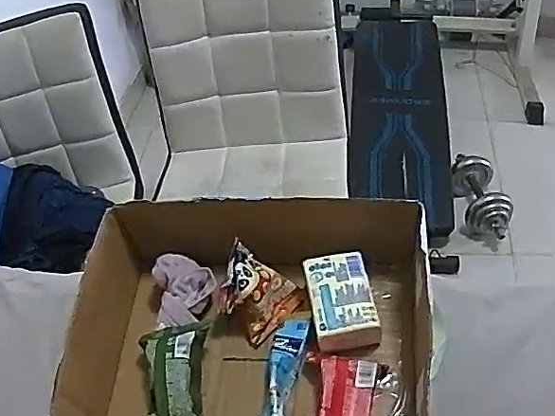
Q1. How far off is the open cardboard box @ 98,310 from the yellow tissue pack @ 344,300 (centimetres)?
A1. About 25.9 cm.

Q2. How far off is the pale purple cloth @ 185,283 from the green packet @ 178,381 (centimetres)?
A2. About 11.7 cm.

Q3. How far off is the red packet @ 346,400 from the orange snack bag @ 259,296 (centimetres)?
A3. About 14.4 cm.

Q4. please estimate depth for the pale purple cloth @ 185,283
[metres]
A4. It's about 0.610 m away.

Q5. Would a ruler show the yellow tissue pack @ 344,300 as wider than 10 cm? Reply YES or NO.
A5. NO.

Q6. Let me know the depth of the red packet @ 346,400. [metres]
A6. Maybe 0.550 m.

